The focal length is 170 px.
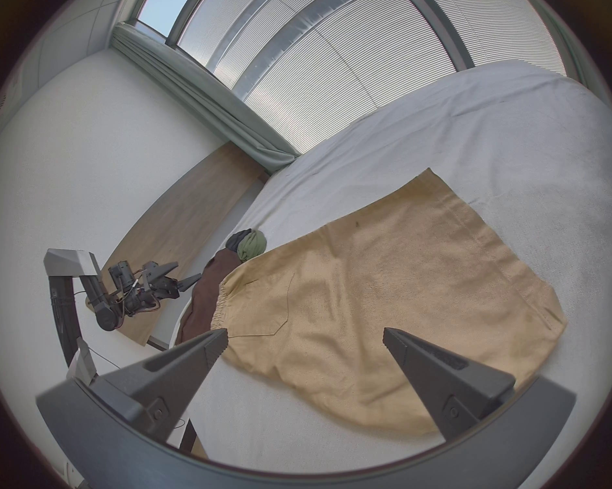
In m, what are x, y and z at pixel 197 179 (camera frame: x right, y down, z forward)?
(-0.721, -0.434, 0.956)

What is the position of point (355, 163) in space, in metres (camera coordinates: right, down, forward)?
(0.138, -0.224, 0.432)

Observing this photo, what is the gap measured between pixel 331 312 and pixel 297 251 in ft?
0.461

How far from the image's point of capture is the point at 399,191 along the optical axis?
0.215 metres

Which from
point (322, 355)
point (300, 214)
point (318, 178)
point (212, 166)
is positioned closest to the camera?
point (322, 355)

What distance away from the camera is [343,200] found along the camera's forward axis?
354 mm

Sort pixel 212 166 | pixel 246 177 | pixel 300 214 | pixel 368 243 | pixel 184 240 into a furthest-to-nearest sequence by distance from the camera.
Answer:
1. pixel 246 177
2. pixel 212 166
3. pixel 184 240
4. pixel 300 214
5. pixel 368 243

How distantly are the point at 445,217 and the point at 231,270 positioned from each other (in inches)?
20.63

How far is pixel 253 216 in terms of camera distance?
810 millimetres

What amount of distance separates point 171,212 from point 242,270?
836 mm

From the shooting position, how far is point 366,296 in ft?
0.601

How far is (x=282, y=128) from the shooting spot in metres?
1.104

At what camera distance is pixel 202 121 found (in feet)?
3.421

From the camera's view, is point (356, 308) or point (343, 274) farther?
point (343, 274)

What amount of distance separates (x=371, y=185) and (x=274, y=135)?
3.630 feet

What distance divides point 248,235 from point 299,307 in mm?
397

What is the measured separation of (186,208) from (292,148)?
2.799 ft

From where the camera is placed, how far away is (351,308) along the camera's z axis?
0.184 metres

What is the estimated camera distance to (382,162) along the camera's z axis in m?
0.342

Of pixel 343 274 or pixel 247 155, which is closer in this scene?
pixel 343 274

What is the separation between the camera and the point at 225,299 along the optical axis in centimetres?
34.4

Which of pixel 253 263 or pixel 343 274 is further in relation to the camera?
pixel 253 263

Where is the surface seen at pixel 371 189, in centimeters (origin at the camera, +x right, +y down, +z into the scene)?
(12.7, -10.7, 30.6)
